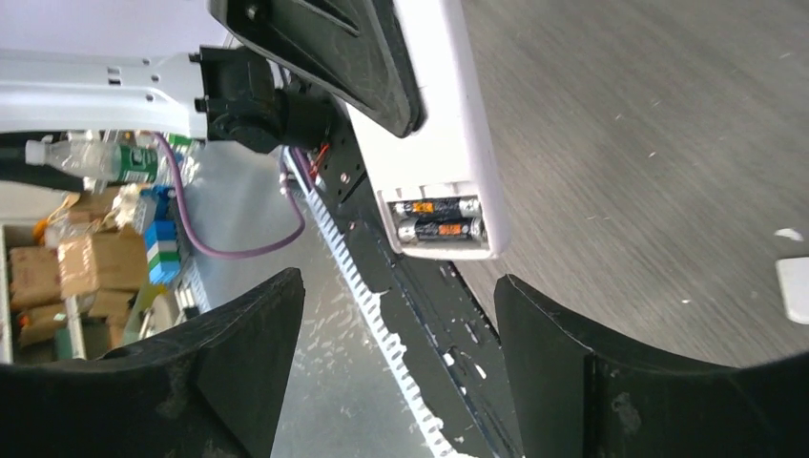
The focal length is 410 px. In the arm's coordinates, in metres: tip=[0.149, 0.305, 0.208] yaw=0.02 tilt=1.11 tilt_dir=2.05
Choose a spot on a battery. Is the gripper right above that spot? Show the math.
Battery: pixel (459, 229)
Spot straight below the gripper: (585, 264)
Error right in the picture ≈ 0.013 m (as if seen from straight overhead; perspective puts the point's pixel left of the landing spot)
Error up in the picture ≈ 0.018 m
Picture right, in the arm's axes = (cos(yaw), sin(yaw)) = (cos(0.02), sin(0.02)) = (1.000, 0.020)
Picture up, in the arm's axes = (-sin(yaw), cos(yaw)) = (-0.020, 1.000)
Move = error right * picture right + error up * picture up = 0.013 * (1.000, 0.020) + 0.018 * (-0.020, 1.000) = (0.013, 0.018) m
Goal = tip + move = (0.149, 0.305) + (0.013, 0.018) = (0.162, 0.323) m
Distance to move = sqrt(0.013^2 + 0.018^2) = 0.022 m
Lined up (within 0.02 m)? 0.022 >= 0.02, so no
